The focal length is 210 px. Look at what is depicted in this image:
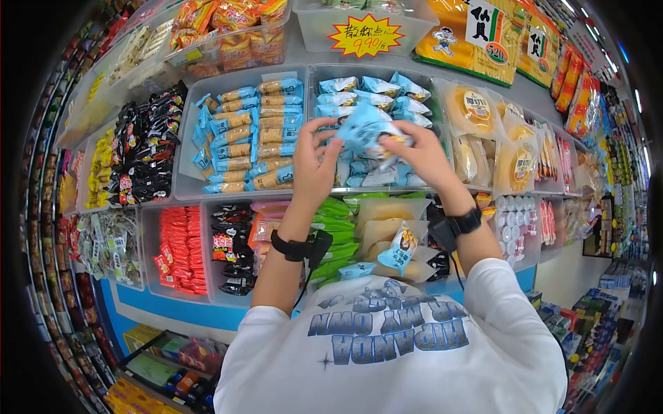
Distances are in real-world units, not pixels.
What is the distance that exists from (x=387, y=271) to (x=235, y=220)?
421 millimetres

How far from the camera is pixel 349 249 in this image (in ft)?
1.673

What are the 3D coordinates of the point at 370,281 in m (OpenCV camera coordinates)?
(0.056, 0.132, 0.400)

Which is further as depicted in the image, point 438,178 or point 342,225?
point 342,225

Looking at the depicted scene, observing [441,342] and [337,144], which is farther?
[337,144]

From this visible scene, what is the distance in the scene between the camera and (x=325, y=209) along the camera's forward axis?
1.569 feet

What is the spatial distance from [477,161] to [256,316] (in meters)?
0.558

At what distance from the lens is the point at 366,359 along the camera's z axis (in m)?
0.201

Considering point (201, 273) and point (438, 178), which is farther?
point (201, 273)

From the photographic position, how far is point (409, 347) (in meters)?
0.196

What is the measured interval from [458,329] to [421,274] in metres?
0.262

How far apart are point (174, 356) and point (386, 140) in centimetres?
181.3

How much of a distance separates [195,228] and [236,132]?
0.321 m

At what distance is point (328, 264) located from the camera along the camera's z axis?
1.655 ft

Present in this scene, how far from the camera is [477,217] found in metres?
0.299

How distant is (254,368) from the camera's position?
19.3 centimetres

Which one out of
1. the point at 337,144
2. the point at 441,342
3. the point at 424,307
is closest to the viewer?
the point at 441,342

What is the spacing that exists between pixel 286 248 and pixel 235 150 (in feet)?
0.962

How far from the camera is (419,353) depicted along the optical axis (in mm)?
182

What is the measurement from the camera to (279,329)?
0.268 m

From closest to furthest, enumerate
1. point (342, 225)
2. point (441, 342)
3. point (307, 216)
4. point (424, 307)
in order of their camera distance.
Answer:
point (441, 342)
point (424, 307)
point (307, 216)
point (342, 225)

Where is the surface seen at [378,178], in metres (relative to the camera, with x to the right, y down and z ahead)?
(0.072, -0.070, 0.415)

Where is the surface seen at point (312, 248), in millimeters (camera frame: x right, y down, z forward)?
(-52, 61, 373)
